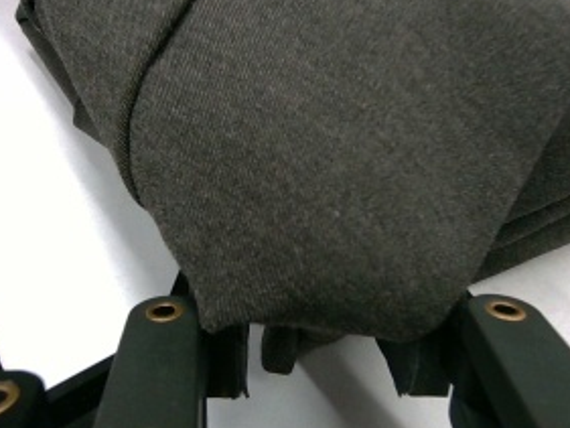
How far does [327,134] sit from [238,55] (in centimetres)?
1.9

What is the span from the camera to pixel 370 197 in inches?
2.73

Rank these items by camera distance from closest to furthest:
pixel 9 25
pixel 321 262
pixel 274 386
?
pixel 321 262
pixel 274 386
pixel 9 25

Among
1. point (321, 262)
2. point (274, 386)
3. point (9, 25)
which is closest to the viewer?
point (321, 262)

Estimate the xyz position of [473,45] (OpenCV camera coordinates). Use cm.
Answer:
(3.0, -2.7, 7.2)

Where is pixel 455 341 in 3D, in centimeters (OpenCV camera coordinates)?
(2.9, 2.2, 7.6)

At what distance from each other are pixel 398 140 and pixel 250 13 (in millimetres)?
32

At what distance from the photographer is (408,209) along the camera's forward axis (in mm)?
70

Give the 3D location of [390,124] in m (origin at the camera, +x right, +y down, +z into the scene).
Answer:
(0.017, -0.014, 0.071)

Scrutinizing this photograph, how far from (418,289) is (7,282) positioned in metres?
0.129

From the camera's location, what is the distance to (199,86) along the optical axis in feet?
0.231

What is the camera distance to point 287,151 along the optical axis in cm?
6.9

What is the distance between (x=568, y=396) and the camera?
5.5 cm

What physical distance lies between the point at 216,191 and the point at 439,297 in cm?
4.0

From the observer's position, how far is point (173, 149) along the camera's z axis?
7.2 centimetres

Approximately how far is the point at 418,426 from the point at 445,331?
0.057m

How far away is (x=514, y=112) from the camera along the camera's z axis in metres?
0.073

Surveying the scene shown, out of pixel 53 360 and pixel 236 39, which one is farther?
pixel 53 360

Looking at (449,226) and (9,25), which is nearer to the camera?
(449,226)

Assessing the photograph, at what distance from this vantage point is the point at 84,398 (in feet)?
0.214

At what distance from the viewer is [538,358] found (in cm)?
6.2

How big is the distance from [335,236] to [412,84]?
0.028 metres

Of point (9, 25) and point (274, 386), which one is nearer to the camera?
point (274, 386)
